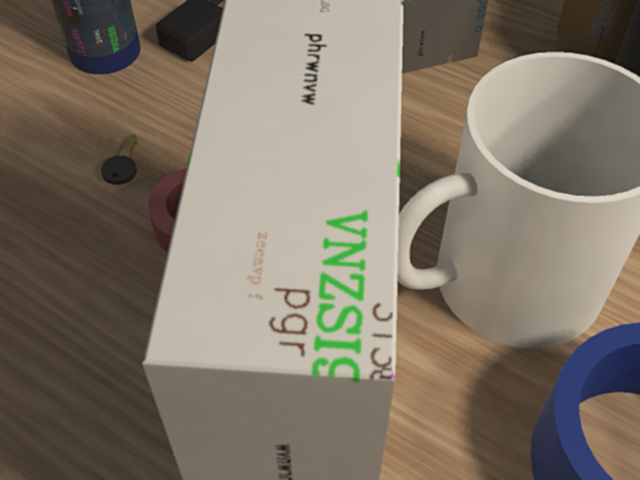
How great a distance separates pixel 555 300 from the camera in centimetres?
38.1

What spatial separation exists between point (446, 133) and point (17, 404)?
28.5 centimetres

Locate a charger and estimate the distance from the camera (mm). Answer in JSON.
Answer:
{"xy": [190, 28], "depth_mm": 534}

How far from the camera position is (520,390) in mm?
402

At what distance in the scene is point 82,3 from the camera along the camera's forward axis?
49.3 cm

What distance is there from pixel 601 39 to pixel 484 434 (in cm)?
27.8

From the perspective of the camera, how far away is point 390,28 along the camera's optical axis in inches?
10.25

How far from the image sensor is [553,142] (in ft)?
1.373

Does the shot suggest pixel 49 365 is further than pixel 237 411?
Yes

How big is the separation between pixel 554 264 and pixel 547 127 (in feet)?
0.280

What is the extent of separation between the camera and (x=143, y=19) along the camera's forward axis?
22.46 inches

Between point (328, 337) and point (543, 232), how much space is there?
177mm

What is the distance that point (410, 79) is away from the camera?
21.05 inches

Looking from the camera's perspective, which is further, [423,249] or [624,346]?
[423,249]

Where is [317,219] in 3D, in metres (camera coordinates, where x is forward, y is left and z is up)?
(0.215, 0.001, 0.005)

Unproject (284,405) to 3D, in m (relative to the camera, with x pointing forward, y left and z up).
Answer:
(0.202, 0.009, -0.040)

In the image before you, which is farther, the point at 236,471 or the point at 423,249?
the point at 423,249

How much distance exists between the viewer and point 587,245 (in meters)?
0.348
